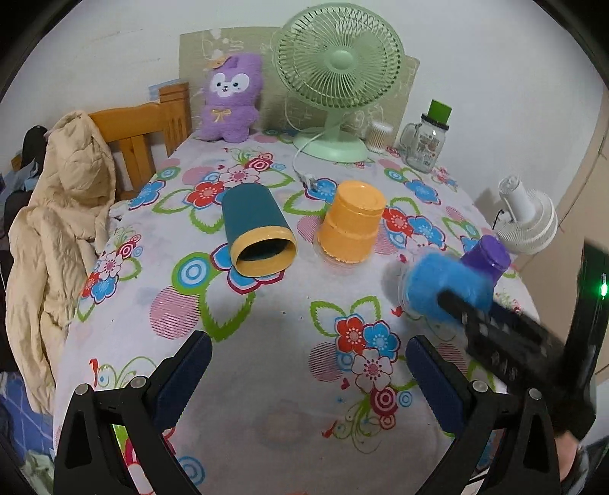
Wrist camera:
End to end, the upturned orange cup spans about 0.093 m.
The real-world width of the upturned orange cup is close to 0.059 m.
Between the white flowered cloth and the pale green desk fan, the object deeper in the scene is the pale green desk fan.
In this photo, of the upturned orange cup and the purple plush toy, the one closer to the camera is the upturned orange cup.
